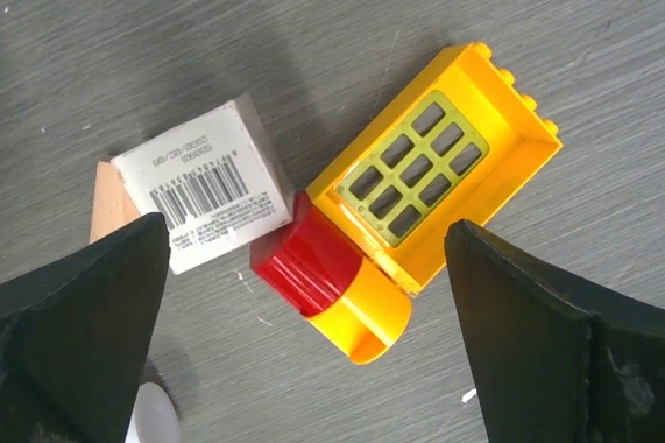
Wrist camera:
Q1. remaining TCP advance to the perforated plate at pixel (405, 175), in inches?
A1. ~3.1 inches.

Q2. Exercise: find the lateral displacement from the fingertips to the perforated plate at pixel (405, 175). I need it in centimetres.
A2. 4.9 centimetres right.

